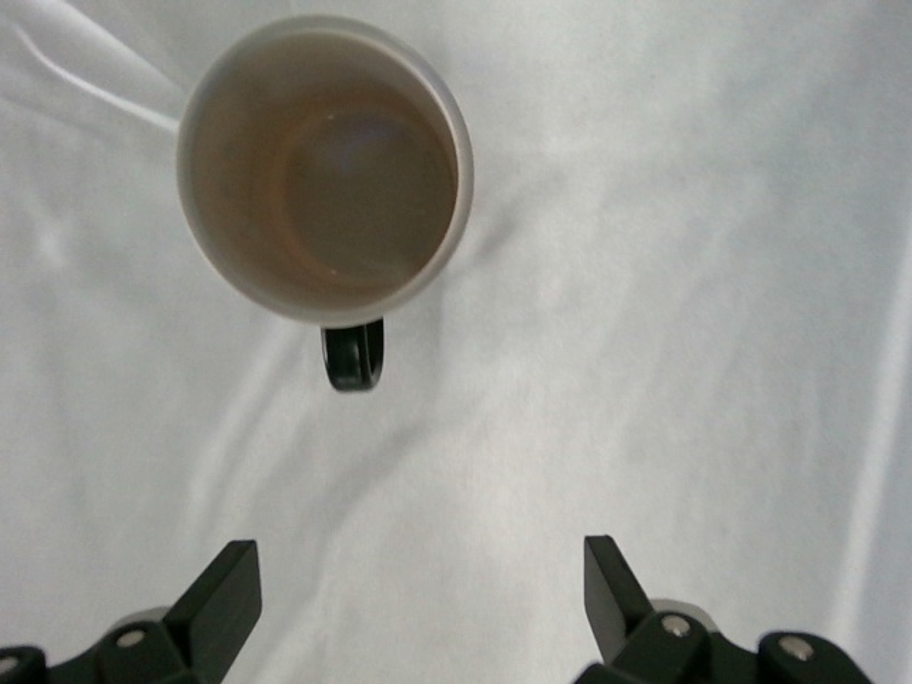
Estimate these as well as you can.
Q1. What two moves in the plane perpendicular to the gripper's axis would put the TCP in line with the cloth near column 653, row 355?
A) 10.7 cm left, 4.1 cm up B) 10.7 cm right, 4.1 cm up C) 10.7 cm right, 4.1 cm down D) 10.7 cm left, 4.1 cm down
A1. B

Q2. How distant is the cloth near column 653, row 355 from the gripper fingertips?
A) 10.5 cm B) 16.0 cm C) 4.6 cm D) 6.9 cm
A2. B

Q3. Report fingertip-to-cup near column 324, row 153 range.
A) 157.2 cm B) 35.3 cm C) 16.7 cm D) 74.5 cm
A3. C

